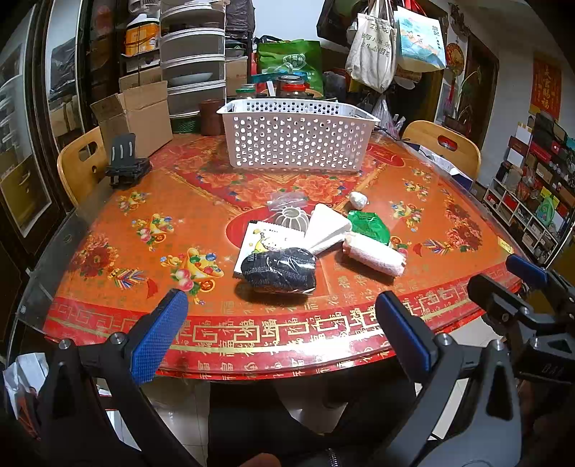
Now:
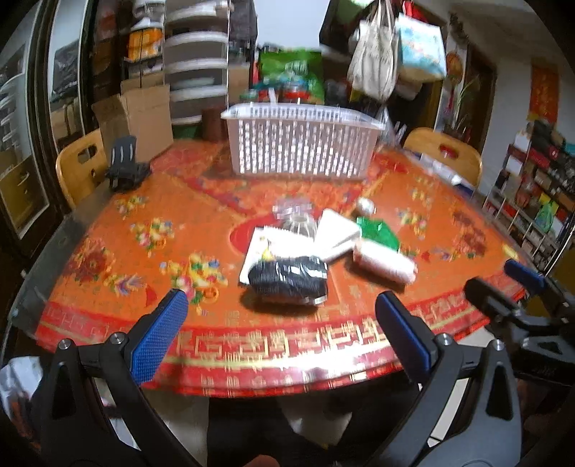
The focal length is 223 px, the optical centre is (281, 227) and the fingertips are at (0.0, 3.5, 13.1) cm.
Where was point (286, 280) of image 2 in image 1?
[276, 273]
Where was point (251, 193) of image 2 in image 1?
[247, 187]
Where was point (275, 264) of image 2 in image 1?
[265, 258]
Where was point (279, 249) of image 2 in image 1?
[272, 242]
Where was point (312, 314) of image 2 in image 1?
[302, 304]
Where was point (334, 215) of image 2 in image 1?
[325, 209]
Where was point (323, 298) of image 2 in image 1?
[312, 290]
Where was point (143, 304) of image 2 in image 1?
[145, 296]
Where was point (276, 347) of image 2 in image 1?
[267, 334]
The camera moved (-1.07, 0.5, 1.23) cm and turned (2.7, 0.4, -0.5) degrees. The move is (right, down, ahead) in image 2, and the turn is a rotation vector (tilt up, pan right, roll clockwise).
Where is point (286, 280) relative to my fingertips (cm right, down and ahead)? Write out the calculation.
In image 1: (276, 273)
Lens distortion: small
With the camera's turn undone = (276, 273) rotated by (-2.7, -0.4, 0.5) degrees = (274, 284)
Shift in x = 274 - 286 = -12 px
Pixels from centre = 274 - 281 = -7 px
Depth = (focal length · move right - pixels from centre · move ahead) / shift = (223 · (-1.07) - (-7) · 1.23) / (-12) = (-238.61 - (-8.61)) / (-12) = -230 / (-12) = 19.2 cm
Right of the camera = (x - centre x) · depth / focal length = (286 - 281) · 19.2 / 223 = 0.4 cm
Down from the camera = (y - centre y) · depth / focal length = (280 - 227) · 19.2 / 223 = 4.6 cm
From the fingertips = (right, down, depth) - fingertips = (0.4, 4.6, 19.2) - (0.0, 3.5, 13.1) = (0.4, 1.1, 6.1) cm
Between the fingers? no
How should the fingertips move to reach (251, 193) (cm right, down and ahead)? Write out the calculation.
In image 1: (247, 187)
Lens distortion: small
With the camera's turn undone = (247, 187) rotated by (-2.7, -0.4, 0.5) degrees = (246, 197)
Shift in x = 246 - 251 = -5 px, too small to triangulate
Depth ≈ 37.5 cm
Right of the camera = (x - centre x) · depth / focal length = (251 - 281) · 37.5 / 223 = -5.0 cm
Down from the camera = (y - centre y) · depth / focal length = (193 - 227) · 37.5 / 223 = -5.7 cm
From the fingertips = (right, down, depth) - fingertips = (-5.0, -5.7, 37.5) - (0.0, 3.5, 13.1) = (-5.0, -9.2, 24.4) cm
Between the fingers? no
